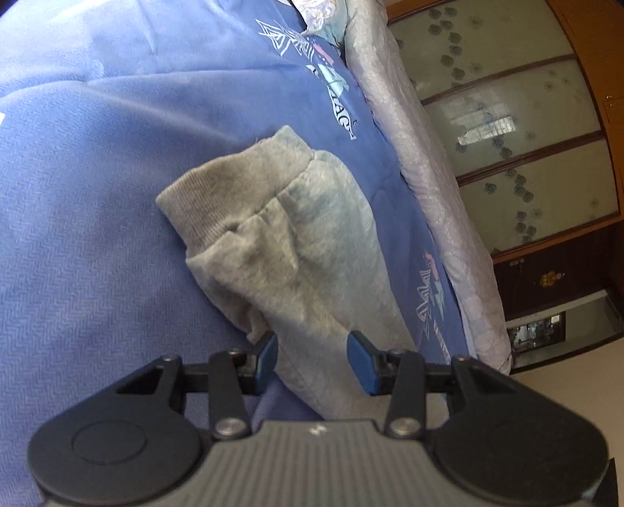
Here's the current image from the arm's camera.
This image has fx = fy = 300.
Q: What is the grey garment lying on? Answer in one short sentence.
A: The grey garment is lying on a blue bedspread.
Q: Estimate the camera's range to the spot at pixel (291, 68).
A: 37.9cm
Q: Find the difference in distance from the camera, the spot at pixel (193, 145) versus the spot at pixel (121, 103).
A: 4.8cm
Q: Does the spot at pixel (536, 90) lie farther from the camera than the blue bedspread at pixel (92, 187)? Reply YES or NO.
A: YES
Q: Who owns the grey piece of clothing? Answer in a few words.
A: Can't tell from the photo.
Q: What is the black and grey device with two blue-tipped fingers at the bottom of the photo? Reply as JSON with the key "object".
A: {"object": "gripper"}
